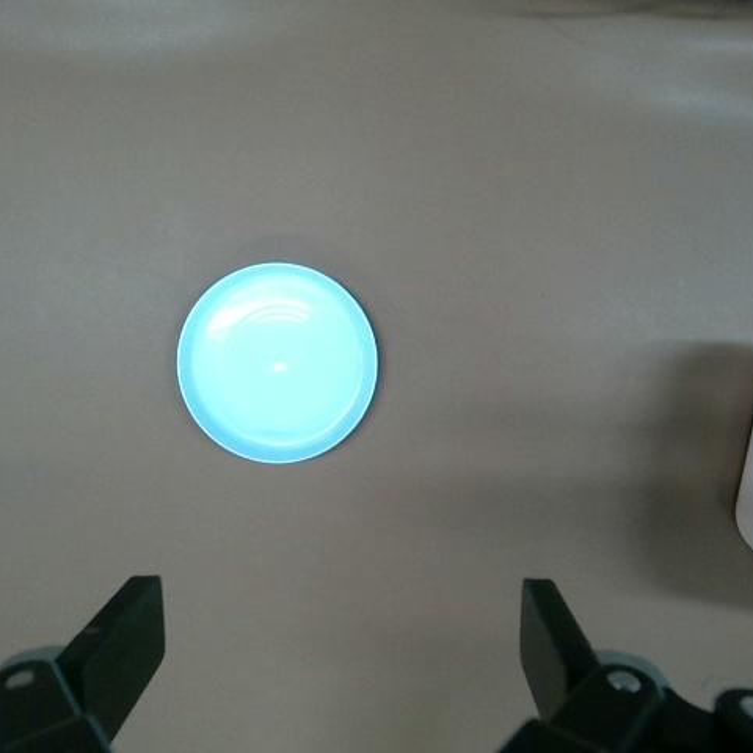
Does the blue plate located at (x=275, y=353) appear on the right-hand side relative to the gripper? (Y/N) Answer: N
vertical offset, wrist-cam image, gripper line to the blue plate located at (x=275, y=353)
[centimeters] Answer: up: 5.4cm
